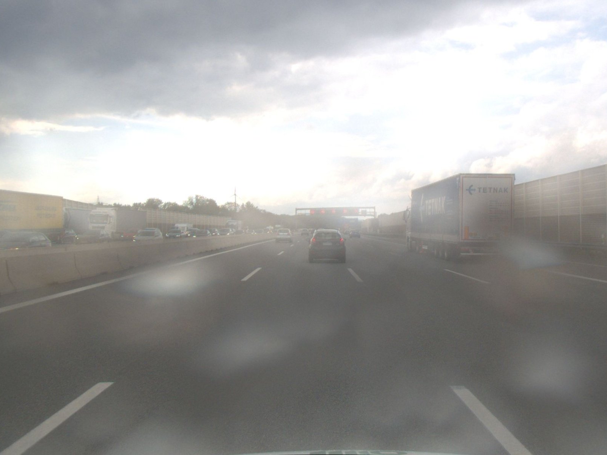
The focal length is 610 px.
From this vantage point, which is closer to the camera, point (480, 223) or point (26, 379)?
point (26, 379)

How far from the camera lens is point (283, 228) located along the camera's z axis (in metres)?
65.4

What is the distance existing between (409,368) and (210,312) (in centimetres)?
544

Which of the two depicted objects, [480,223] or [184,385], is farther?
[480,223]

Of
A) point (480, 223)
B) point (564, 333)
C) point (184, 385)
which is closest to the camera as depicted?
point (184, 385)

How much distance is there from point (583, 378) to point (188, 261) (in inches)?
930

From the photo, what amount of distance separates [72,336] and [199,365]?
2834 mm

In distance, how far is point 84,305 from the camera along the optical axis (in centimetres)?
1216

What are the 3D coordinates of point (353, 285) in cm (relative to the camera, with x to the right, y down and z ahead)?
(135, 149, 1647)

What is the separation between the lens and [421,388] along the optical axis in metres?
5.89

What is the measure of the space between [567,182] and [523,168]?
2189 cm

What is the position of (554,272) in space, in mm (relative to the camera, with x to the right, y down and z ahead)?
(8749, 1516, 21099)

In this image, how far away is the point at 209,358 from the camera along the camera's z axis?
24.0 ft

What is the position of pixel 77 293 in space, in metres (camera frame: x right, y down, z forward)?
(-5.25, 1.47, 14.48)

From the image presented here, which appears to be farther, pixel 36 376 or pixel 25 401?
pixel 36 376

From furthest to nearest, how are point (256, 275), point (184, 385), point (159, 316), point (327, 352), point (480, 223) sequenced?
point (480, 223) → point (256, 275) → point (159, 316) → point (327, 352) → point (184, 385)

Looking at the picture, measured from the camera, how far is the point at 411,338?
28.2ft

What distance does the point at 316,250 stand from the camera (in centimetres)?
2597

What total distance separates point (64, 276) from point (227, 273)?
563 cm

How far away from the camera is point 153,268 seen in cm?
2365

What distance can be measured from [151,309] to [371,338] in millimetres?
4971

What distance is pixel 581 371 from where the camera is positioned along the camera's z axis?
661 cm

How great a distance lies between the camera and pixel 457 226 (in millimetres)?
28023
